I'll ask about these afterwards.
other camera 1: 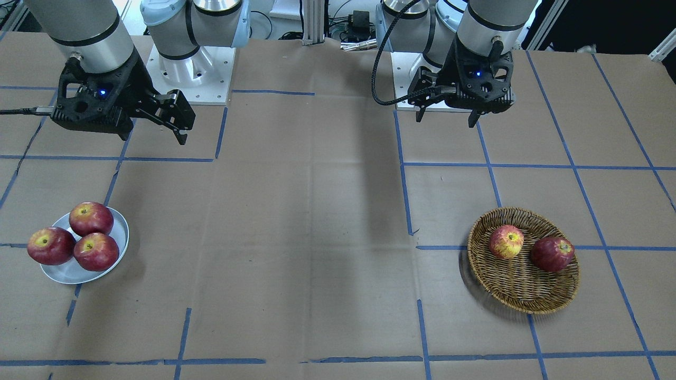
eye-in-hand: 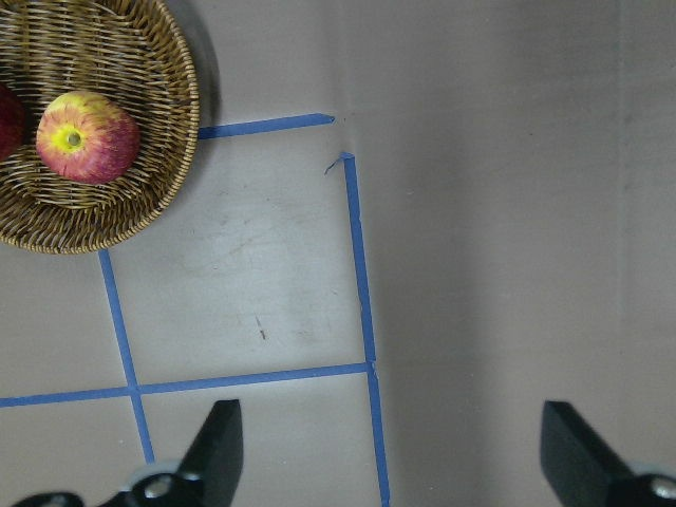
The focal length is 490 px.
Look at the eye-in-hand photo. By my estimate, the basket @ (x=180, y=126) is 416 mm from the camera.
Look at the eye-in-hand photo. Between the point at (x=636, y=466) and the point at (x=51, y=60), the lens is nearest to the point at (x=51, y=60).
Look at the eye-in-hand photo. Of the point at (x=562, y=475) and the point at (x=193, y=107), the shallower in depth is the point at (x=562, y=475).
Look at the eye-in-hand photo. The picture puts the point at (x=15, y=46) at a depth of 413 mm.
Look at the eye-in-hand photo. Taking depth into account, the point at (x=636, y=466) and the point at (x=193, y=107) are 564 mm apart.
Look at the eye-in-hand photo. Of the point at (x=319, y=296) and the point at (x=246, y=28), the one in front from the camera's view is the point at (x=246, y=28).
